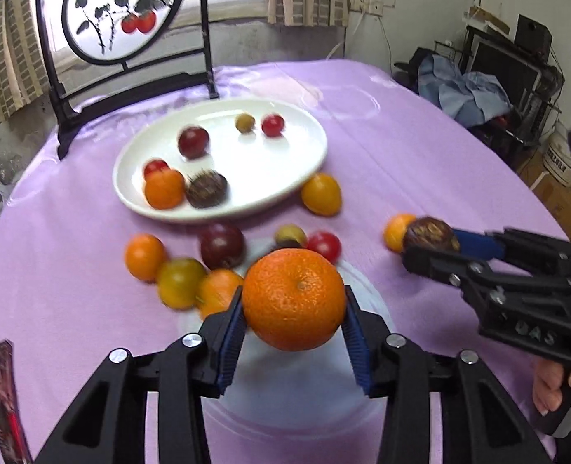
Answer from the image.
Of the two, the surface at <493, 321> and the surface at <131, 194>, the farther is the surface at <131, 194>.
From the camera's viewpoint, the closer of the surface at <285, 84> and the surface at <431, 314> is the surface at <431, 314>.
Weighing the surface at <291, 279> against the surface at <304, 76> for camera distance, the nearer is the surface at <291, 279>.
The surface at <201, 252> has a depth from the camera of 19.0 cm.
The distance from the surface at <201, 252> to the surface at <493, 321> is 19.2 cm.
The real-world distance between the surface at <431, 314> and the surface at <285, 84> is approximately 46.7 cm.
